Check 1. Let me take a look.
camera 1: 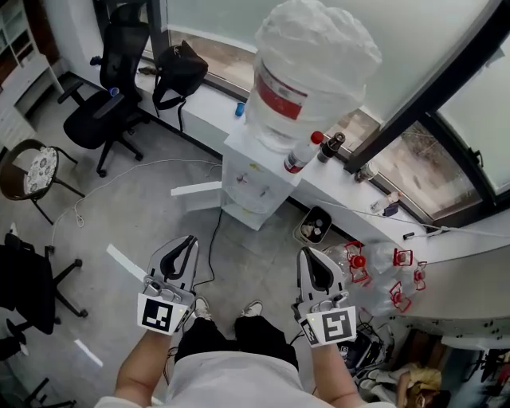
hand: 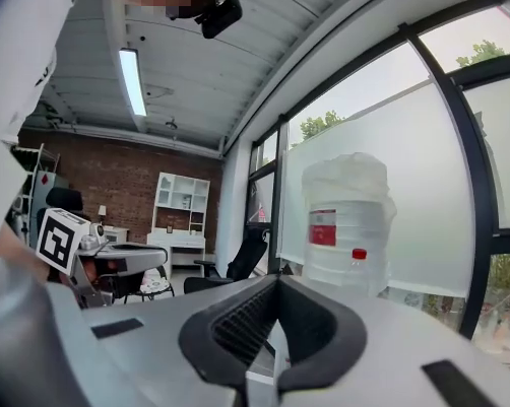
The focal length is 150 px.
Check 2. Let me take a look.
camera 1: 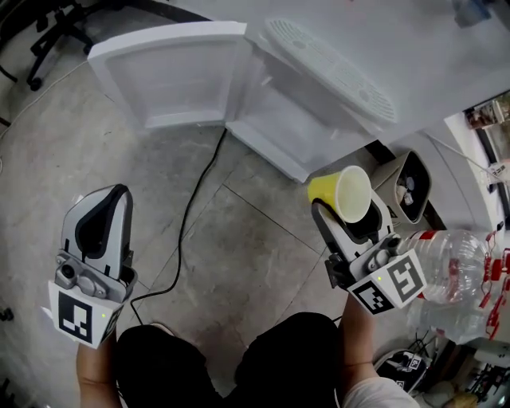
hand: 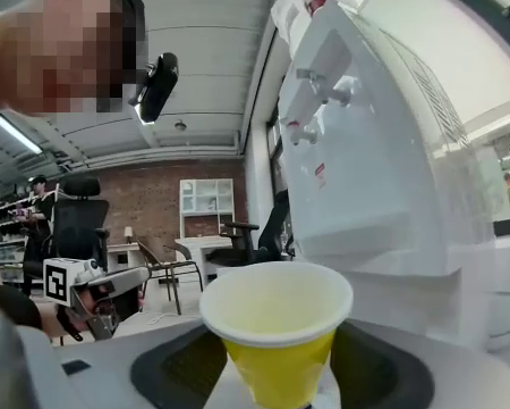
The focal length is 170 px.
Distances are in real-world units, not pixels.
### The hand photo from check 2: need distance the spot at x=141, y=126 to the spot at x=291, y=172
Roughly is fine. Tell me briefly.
About 341 cm, straight-line.

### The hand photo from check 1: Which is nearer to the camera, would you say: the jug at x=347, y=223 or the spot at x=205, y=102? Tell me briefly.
It looks like the jug at x=347, y=223 is nearer.

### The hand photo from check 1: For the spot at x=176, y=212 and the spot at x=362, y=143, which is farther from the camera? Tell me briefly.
the spot at x=176, y=212

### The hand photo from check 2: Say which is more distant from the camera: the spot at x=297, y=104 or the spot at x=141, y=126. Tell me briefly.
The spot at x=141, y=126 is farther.

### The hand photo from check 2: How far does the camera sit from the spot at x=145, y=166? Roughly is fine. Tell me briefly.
Estimated at 343 cm.

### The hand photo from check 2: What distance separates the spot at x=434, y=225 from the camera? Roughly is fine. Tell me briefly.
Somewhere near 8 cm.

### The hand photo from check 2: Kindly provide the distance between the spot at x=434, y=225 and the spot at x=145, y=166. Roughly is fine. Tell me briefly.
Approximately 424 cm.

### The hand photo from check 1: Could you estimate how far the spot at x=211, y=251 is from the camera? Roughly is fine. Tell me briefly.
I'd estimate 326 cm.

